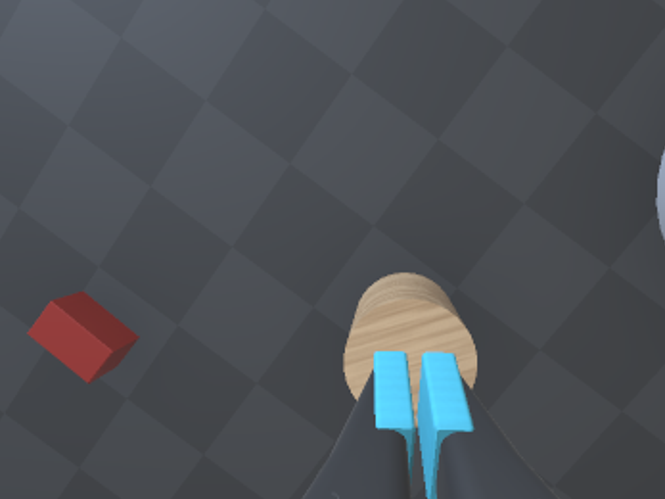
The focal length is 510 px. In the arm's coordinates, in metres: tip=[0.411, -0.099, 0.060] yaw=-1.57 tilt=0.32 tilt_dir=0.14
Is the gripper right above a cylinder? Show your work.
Cylinder: pixel (407, 331)
Spot straight below the gripper: (403, 312)
Gap right in the picture: about 0.002 m
Gap up in the picture: about -0.006 m
Picture right, in the arm's axes = (cos(yaw), sin(yaw)) = (cos(-1.57), sin(-1.57)) = (0.001, -1.000)
Picture up, in the arm's axes = (-sin(yaw), cos(yaw)) = (1.000, 0.001)
Move = gap right * picture right + gap up * picture up = 0.002 * (0.001, -1.000) + (-0.006) * (1.000, 0.001) = (-0.006, -0.002) m
New position = tip + move = (0.411, -0.099) + (-0.006, -0.002) = (0.405, -0.101) m
Distance to move = sqrt((-0.006)^2 + (-0.002)^2) = 0.006 m
Lined up (within 0.02 m)? 0.006 < 0.02, so yes
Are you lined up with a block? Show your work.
Block: pixel (83, 334)
Spot straight below the gripper: (403, 312)
Gap right in the picture: about -0.130 m
Gap up in the picture: about -0.021 m
Picture right, in the arm's axes = (cos(yaw), sin(yaw)) = (cos(-1.57), sin(-1.57)) = (0.001, -1.000)
Picture up, in the arm's axes = (-sin(yaw), cos(yaw)) = (1.000, 0.001)
Move = gap right * picture right + gap up * picture up = -0.130 * (0.001, -1.000) + (-0.021) * (1.000, 0.001) = (-0.021, 0.130) m
New position = tip + move = (0.411, -0.099) + (-0.021, 0.130) = (0.390, 0.031) m
Distance to move = sqrt((-0.021)^2 + 0.130^2) = 0.132 m
Lined up (within 0.02 m)? 0.132 >= 0.02, so no
